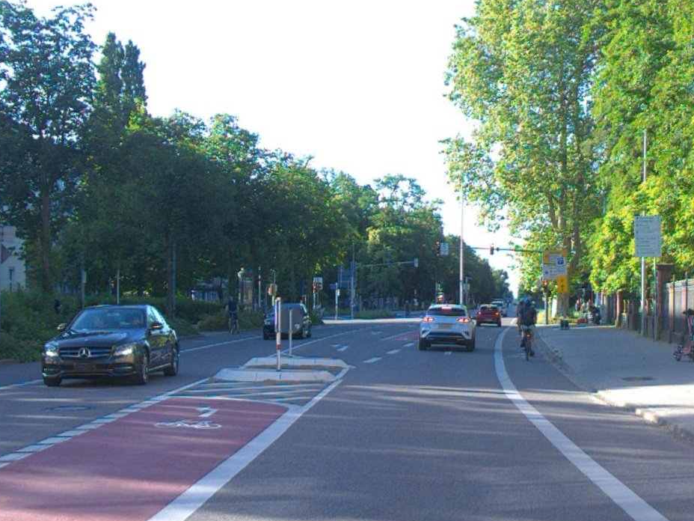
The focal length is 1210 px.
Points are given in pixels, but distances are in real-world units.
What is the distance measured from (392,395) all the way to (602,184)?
194 ft

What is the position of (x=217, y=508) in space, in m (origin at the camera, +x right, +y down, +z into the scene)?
(-0.93, 1.71, 8.75)

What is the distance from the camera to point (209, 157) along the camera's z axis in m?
57.6

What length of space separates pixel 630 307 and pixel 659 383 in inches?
1628

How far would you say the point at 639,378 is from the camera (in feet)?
78.3

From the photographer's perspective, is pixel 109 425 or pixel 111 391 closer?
pixel 109 425

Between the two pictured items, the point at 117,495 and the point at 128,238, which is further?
the point at 128,238

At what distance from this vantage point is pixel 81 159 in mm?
35660

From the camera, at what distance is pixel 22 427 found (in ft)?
47.2

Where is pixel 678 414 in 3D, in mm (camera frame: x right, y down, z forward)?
(4448, 1964, 15944)

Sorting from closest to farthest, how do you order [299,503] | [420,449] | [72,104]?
[299,503]
[420,449]
[72,104]

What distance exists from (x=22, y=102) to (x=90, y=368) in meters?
16.3

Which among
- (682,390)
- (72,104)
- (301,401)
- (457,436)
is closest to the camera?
(457,436)

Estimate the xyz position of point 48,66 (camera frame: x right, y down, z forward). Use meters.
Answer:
(-8.97, -5.55, 37.08)

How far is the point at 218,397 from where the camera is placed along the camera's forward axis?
18691 millimetres

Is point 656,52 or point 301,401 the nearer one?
point 301,401

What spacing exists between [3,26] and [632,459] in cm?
3181

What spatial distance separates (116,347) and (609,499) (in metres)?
14.4

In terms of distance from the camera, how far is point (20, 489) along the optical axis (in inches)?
372

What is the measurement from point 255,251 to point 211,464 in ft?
188

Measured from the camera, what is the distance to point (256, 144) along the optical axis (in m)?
70.6

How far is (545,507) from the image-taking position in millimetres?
8892

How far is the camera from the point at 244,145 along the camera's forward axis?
68185 millimetres
